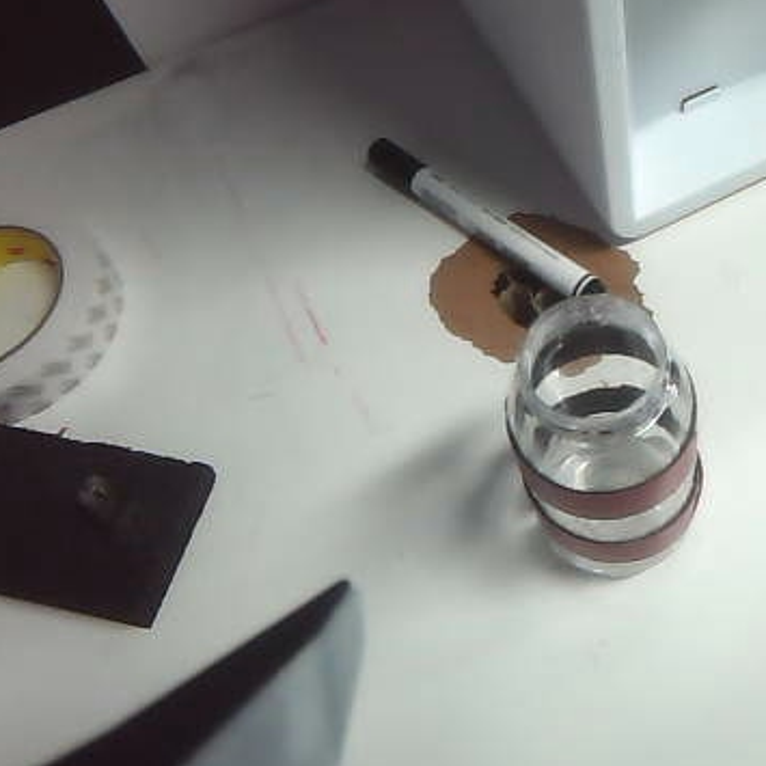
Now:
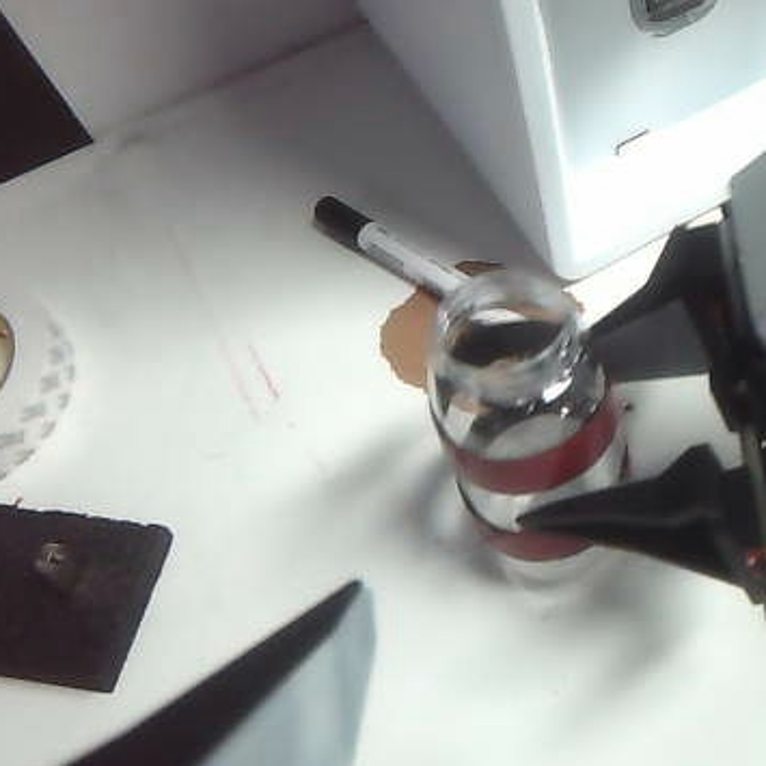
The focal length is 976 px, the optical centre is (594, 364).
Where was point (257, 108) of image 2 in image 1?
[314, 44]
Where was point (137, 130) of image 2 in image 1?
[190, 60]
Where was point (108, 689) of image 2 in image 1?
[146, 624]
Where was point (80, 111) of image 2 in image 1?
[135, 38]
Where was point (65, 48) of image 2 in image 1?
out of view
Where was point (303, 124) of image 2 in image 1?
[359, 62]
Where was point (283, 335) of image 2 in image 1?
[332, 279]
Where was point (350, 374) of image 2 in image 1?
[398, 322]
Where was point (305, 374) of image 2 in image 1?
[352, 319]
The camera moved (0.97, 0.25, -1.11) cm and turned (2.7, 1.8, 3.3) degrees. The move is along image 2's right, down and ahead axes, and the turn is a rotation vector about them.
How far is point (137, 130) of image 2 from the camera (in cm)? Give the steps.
In image 1: (190, 60)
Lens distortion: small
Without the rotation = (190, 60) rotated by (-2.7, -1.8, -3.3) degrees = (144, 130)
Parallax in x = 144 - 137 = 7 px, too small to triangulate
Estimated depth ~ 56.6 cm
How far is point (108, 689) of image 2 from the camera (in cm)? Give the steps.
In image 1: (146, 624)
Lens distortion: small
Without the rotation = (146, 624) rotated by (-2.7, -1.8, -3.3) degrees = (119, 705)
Parallax in y = 705 - 689 = 16 px
Pixels from centre = 705 - 364 = 341 px
Depth = (focal length * move down - pixels from centre * move ahead) / parallax = (976 * 0.25 - 341 * (-1.11)) / 16 = (244 - (-378.51)) / 16 = 622.51 / 16 = 38.9 cm
